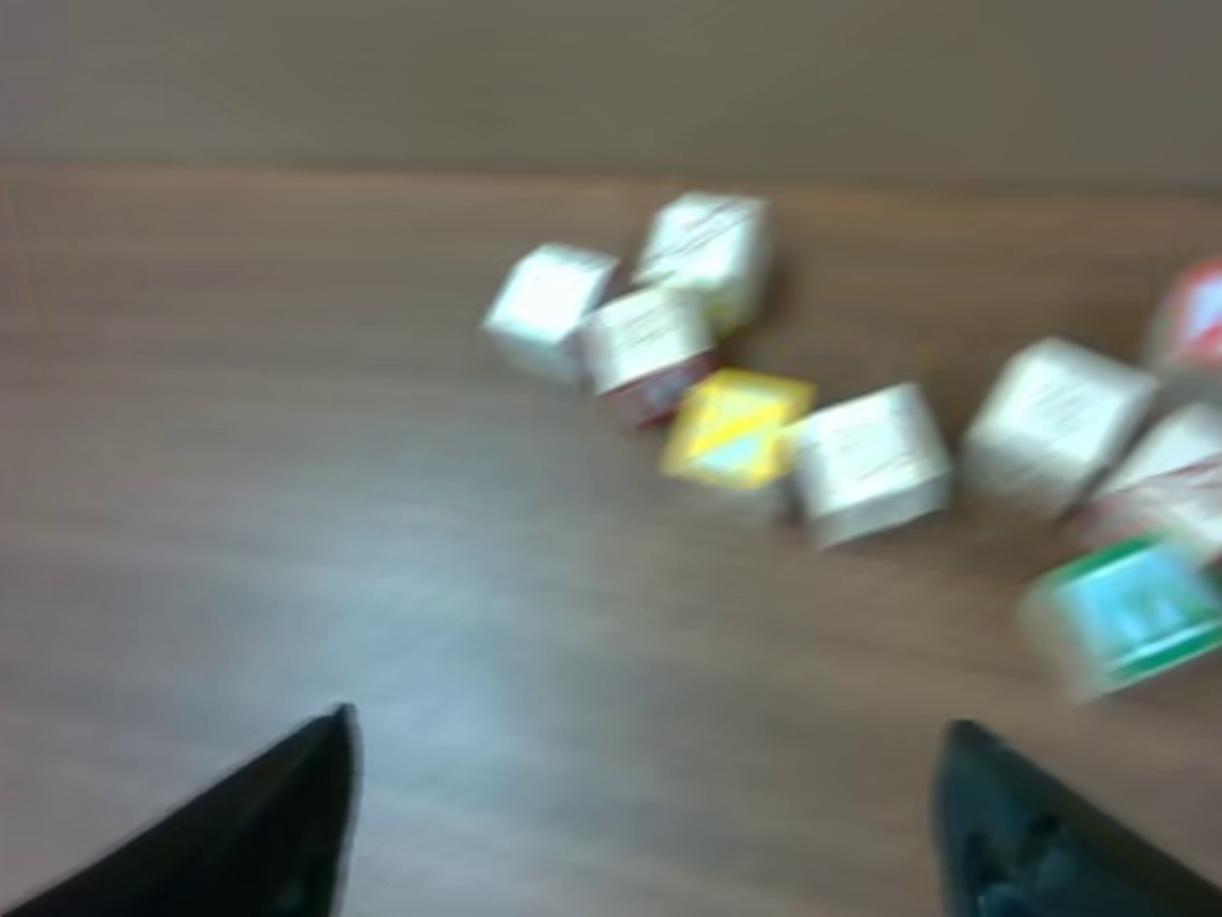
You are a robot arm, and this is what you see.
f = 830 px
A grasp on the green-faced cube located at (1126, 612) requires a jaw opening of about 0.031 metres.
Based on the photo, the length of the green-faced cube located at (1126, 612) is estimated at 0.046 metres.
